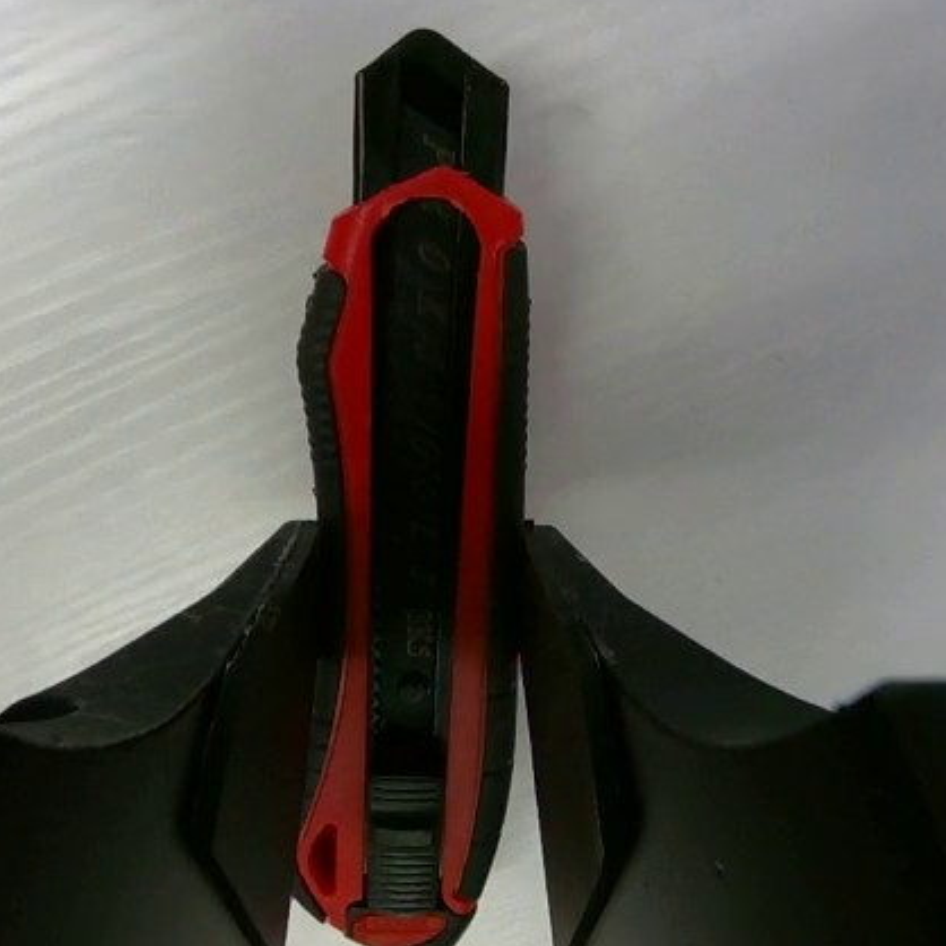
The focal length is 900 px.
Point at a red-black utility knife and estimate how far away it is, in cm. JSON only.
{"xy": [413, 342], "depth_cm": 12.6}
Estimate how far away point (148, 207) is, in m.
0.142
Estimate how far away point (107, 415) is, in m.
0.153
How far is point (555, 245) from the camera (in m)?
0.145
